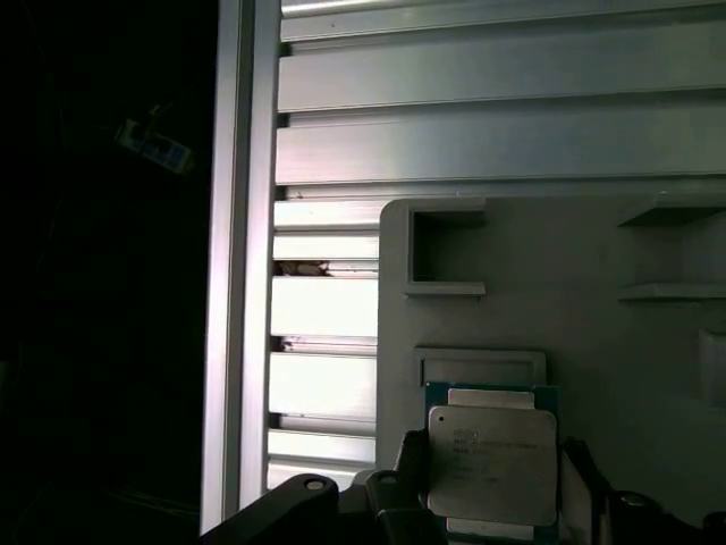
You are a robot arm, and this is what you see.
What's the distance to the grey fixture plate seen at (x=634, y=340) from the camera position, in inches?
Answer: Its depth is about 7.4 inches.
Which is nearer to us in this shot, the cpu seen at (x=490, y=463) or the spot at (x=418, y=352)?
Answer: Looks like the cpu seen at (x=490, y=463).
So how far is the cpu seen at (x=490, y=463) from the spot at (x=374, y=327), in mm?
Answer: That's roughly 97 millimetres.
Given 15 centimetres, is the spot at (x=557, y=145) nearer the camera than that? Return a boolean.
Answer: false
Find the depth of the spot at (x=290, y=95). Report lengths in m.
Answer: Looks like 0.240 metres.
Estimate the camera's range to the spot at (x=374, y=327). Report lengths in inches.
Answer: It's about 8.8 inches away.
